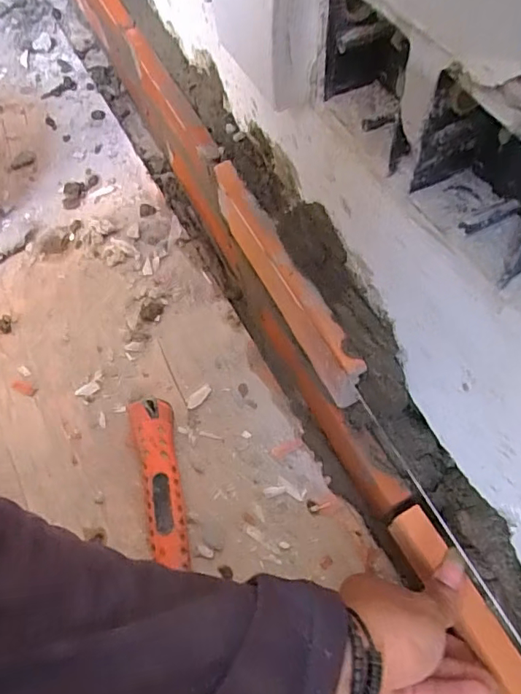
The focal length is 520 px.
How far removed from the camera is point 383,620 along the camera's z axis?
0.877 feet

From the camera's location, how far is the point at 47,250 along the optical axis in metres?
0.576

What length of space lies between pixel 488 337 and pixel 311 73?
18.1cm

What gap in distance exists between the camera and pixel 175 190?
2.034ft

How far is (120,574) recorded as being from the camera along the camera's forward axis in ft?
0.739

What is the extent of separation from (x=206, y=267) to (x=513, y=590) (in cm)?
39.6

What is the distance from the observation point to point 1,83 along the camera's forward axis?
738 mm

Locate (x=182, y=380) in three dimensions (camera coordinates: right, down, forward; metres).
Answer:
(-0.074, 0.032, 0.485)

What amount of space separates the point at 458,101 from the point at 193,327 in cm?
34.7

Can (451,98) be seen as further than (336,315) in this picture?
No

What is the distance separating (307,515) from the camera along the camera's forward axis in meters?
0.419

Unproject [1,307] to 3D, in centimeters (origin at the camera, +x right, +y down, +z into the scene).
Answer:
(-27.2, -4.1, 54.2)

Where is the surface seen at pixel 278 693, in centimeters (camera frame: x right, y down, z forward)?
(0.8, 15.1, 22.4)

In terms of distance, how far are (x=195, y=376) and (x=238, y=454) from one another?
0.088 m

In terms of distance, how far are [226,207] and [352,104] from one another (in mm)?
169

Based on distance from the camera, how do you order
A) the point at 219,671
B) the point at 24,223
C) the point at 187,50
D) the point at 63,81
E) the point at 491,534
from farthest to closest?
the point at 63,81, the point at 24,223, the point at 187,50, the point at 491,534, the point at 219,671

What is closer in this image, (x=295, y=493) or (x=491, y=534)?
(x=491, y=534)

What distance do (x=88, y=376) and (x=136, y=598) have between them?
1.015 feet

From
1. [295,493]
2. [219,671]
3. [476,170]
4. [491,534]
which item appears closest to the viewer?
[219,671]

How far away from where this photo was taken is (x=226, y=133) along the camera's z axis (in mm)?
459

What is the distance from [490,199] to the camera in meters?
0.255

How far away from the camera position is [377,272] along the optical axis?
1.089 feet

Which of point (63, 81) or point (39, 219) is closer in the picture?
point (39, 219)
